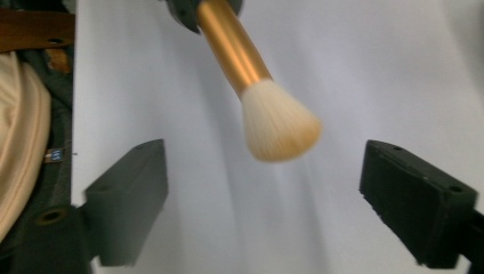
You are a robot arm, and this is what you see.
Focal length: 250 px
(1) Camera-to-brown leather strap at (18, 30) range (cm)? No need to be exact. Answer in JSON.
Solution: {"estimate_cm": 28}
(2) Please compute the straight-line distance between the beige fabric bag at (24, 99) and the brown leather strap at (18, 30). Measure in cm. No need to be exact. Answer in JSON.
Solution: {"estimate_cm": 11}
